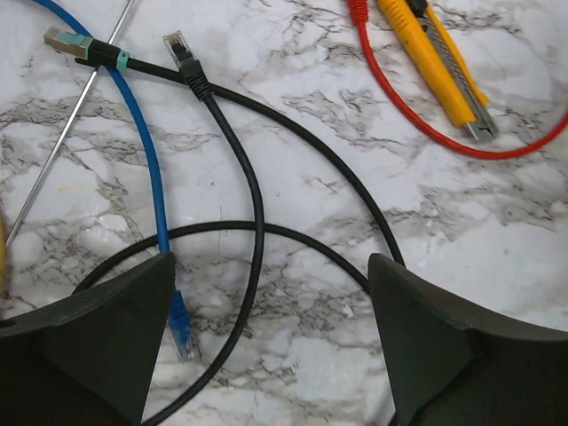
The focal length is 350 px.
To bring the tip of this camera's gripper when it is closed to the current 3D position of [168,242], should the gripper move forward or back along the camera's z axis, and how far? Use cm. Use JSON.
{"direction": "forward", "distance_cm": 6.0}

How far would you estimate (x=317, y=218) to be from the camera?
0.782 ft

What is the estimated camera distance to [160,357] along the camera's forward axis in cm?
21.7

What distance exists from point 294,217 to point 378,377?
125 mm

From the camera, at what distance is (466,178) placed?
0.845 feet

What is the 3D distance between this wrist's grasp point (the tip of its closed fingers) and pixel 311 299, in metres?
0.096

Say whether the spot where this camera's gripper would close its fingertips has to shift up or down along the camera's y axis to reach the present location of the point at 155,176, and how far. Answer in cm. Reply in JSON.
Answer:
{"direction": "up", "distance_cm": 4.4}

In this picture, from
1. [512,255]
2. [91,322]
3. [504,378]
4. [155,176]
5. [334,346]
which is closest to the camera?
[504,378]

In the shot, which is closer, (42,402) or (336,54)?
(42,402)

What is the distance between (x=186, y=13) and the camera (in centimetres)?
23.3

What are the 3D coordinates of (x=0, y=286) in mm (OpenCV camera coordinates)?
(-171, 41, 205)

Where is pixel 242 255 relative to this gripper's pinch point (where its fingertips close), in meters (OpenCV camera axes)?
(-0.022, 0.006, 0.080)

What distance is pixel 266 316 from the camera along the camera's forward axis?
0.229 m

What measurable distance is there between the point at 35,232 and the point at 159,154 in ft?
0.289

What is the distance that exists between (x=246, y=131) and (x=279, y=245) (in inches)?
3.13

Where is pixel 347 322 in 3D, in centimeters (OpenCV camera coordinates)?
(4.1, 7.2, 23.7)

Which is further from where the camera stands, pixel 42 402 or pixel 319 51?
pixel 319 51

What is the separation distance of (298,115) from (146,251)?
0.135 meters

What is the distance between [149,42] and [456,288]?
273mm

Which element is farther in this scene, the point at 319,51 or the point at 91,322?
the point at 319,51

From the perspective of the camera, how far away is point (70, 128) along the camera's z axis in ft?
0.712

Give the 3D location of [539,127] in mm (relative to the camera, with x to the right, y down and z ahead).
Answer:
(198, -71, 270)

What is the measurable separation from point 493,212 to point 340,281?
13.0cm

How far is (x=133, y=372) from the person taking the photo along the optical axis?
0.108 meters

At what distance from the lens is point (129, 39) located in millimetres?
226

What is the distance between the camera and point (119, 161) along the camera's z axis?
0.724 ft

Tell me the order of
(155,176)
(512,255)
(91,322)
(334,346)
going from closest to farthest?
(91,322)
(155,176)
(334,346)
(512,255)
